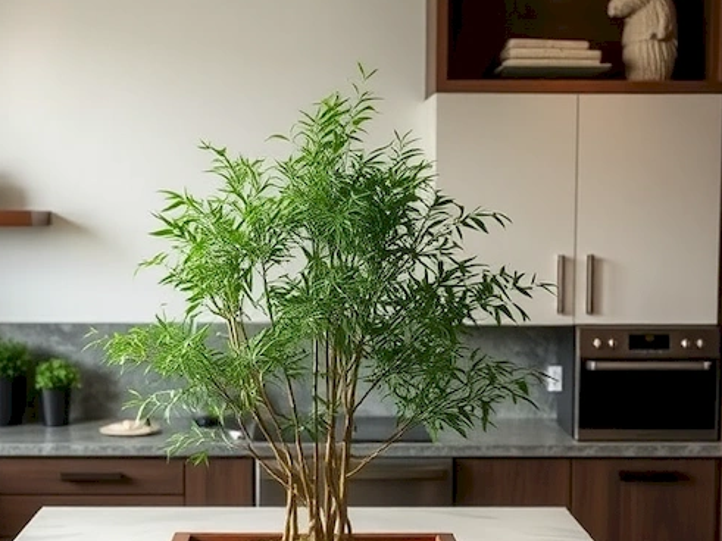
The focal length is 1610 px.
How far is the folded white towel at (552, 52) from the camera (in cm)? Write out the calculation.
Edges: (501, 53), (602, 53)
True span ≈ 34.5 cm
Span in pixels = 602 − 501 = 101 px
Depth = focal length × true span / span in pixels = 1610 × 34.5 / 101 = 550.0 cm
